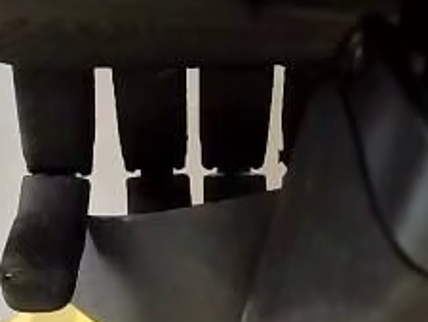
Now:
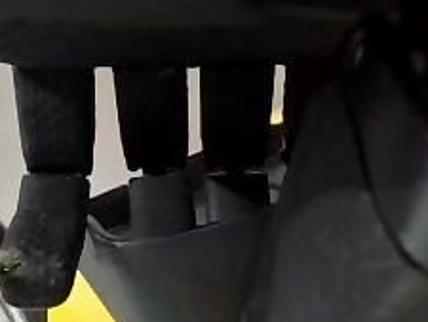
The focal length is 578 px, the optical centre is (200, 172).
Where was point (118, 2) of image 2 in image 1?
on the gripper
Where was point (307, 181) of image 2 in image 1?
on the gripper
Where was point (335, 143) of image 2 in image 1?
on the gripper
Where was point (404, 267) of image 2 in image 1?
on the gripper
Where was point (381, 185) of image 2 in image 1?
on the gripper
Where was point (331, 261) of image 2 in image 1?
on the gripper
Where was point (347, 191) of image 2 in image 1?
on the gripper
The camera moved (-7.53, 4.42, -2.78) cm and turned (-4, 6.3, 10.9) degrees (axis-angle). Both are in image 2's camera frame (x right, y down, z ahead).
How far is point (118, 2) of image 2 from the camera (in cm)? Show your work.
Same point in image 1: it moves with the camera, so can't triangulate
Estimated depth ~ 6.1 cm
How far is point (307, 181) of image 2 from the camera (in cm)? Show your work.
Same point in image 1: it moves with the camera, so can't triangulate
Estimated depth ~ 7.3 cm
